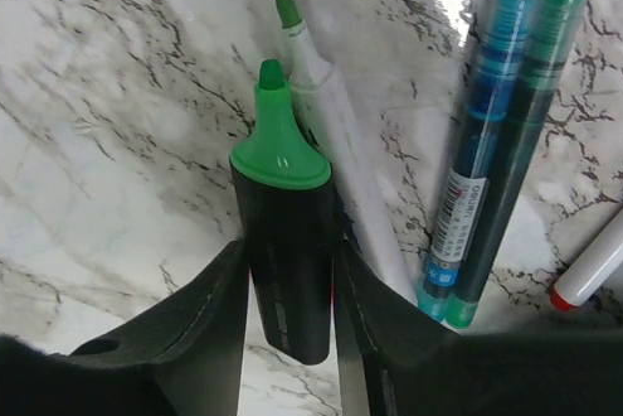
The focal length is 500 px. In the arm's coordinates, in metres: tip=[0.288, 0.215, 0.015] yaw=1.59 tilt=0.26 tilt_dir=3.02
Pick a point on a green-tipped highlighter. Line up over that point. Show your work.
Green-tipped highlighter: at (283, 177)
Where the gripper would land: (290, 250)
Gap right in the picture: about 0.000 m
Gap up in the picture: about 0.038 m
Picture right, in the arm's axes = (cos(yaw), sin(yaw)) = (cos(1.59), sin(1.59)) = (-0.019, 1.000)
Picture up, in the arm's axes = (-sin(yaw), cos(yaw)) = (-1.000, -0.019)
Move = gap right * picture right + gap up * picture up = 0.000 * (-0.019, 1.000) + 0.038 * (-1.000, -0.019) = (-0.038, -0.001) m
Goal = tip + move = (0.288, 0.215) + (-0.038, -0.001) = (0.250, 0.214) m
Length of the move = sqrt((-0.038)^2 + (-0.001)^2) = 0.038 m
Lined up to begin with (within 0.02 m)? 0.038 >= 0.02, so no
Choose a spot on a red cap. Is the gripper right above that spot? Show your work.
Red cap: at (556, 301)
Where the gripper would land: (290, 250)
Gap right in the picture: about 0.085 m
Gap up in the picture: about -0.020 m
Picture right, in the arm's axes = (cos(yaw), sin(yaw)) = (cos(1.59), sin(1.59)) = (-0.019, 1.000)
Picture up, in the arm's axes = (-sin(yaw), cos(yaw)) = (-1.000, -0.019)
Move = gap right * picture right + gap up * picture up = 0.085 * (-0.019, 1.000) + (-0.020) * (-1.000, -0.019) = (0.018, 0.085) m
Goal = tip + move = (0.288, 0.215) + (0.018, 0.085) = (0.306, 0.300) m
Length of the move = sqrt(0.018^2 + 0.085^2) = 0.087 m
Lined up (within 0.02 m)? 0.087 >= 0.02, so no
